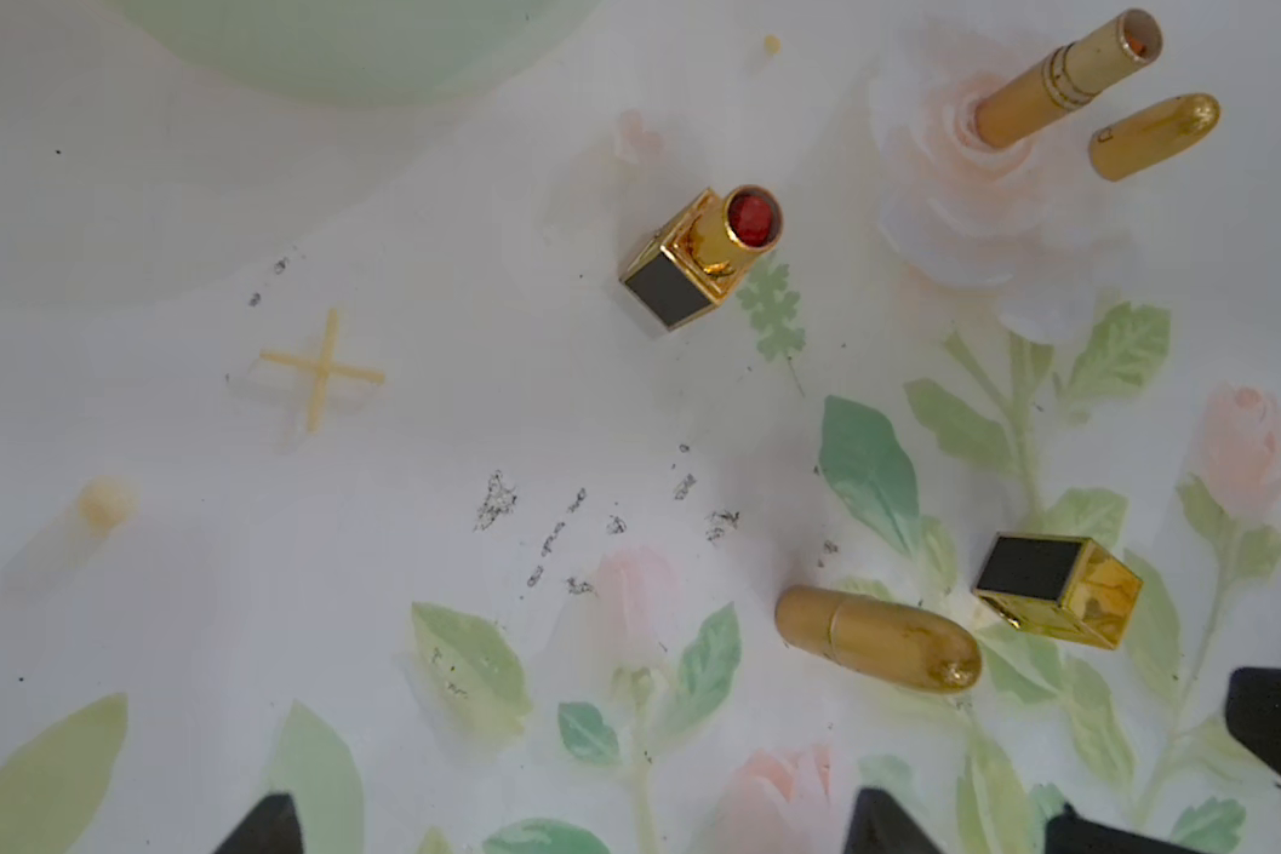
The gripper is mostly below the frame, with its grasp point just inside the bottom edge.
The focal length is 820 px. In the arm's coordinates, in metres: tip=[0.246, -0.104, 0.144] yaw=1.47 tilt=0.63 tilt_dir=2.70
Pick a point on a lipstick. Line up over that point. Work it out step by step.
Lipstick: at (703, 256)
Spot straight below the gripper: (466, 636)
Offset right in the picture ≈ 0.056 m
Offset up in the picture ≈ 0.095 m
Picture right, in the arm's axes = (cos(yaw), sin(yaw)) = (cos(1.47), sin(1.47)) = (0.101, 0.995)
Picture up, in the arm's axes = (-sin(yaw), cos(yaw)) = (-0.995, 0.101)
Move = offset right * picture right + offset up * picture up = 0.056 * (0.101, 0.995) + 0.095 * (-0.995, 0.101) = (-0.089, 0.065) m
Goal = tip + move = (0.246, -0.104) + (-0.089, 0.065) = (0.157, -0.039) m
Length of the move = sqrt((-0.089)^2 + 0.065^2) = 0.110 m
Lined up already (within 0.02 m)? 0.110 >= 0.02, so no
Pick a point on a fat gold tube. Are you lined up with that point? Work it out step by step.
Fat gold tube: at (878, 635)
Spot straight below the gripper: (466, 636)
Offset right in the picture ≈ 0.098 m
Offset up in the picture ≈ 0.004 m
Picture right, in the arm's axes = (cos(yaw), sin(yaw)) = (cos(1.47), sin(1.47)) = (0.101, 0.995)
Picture up, in the arm's axes = (-sin(yaw), cos(yaw)) = (-0.995, 0.101)
Move = offset right * picture right + offset up * picture up = 0.098 * (0.101, 0.995) + 0.004 * (-0.995, 0.101) = (0.006, 0.098) m
Goal = tip + move = (0.246, -0.104) + (0.006, 0.098) = (0.252, -0.006) m
Length of the move = sqrt(0.006^2 + 0.098^2) = 0.098 m
Lined up (within 0.02 m)? 0.098 >= 0.02, so no
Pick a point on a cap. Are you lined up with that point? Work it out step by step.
Cap: at (1062, 589)
Spot straight below the gripper: (466, 636)
Offset right in the picture ≈ 0.172 m
Offset up in the picture ≈ 0.010 m
Picture right, in the arm's axes = (cos(yaw), sin(yaw)) = (cos(1.47), sin(1.47)) = (0.101, 0.995)
Picture up, in the arm's axes = (-sin(yaw), cos(yaw)) = (-0.995, 0.101)
Move = offset right * picture right + offset up * picture up = 0.172 * (0.101, 0.995) + 0.010 * (-0.995, 0.101) = (0.007, 0.172) m
Goal = tip + move = (0.246, -0.104) + (0.007, 0.172) = (0.253, 0.068) m
Length of the move = sqrt(0.007^2 + 0.172^2) = 0.172 m
Lined up (within 0.02 m)? 0.172 >= 0.02, so no
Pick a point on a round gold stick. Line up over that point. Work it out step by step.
Round gold stick: at (1062, 76)
Spot straight below the gripper: (466, 636)
Offset right in the picture ≈ 0.183 m
Offset up in the picture ≈ 0.160 m
Picture right, in the arm's axes = (cos(yaw), sin(yaw)) = (cos(1.47), sin(1.47)) = (0.101, 0.995)
Picture up, in the arm's axes = (-sin(yaw), cos(yaw)) = (-0.995, 0.101)
Move = offset right * picture right + offset up * picture up = 0.183 * (0.101, 0.995) + 0.160 * (-0.995, 0.101) = (-0.141, 0.198) m
Goal = tip + move = (0.246, -0.104) + (-0.141, 0.198) = (0.105, 0.094) m
Length of the move = sqrt((-0.141)^2 + 0.198^2) = 0.243 m
Lined up already (within 0.02 m)? 0.243 >= 0.02, so no
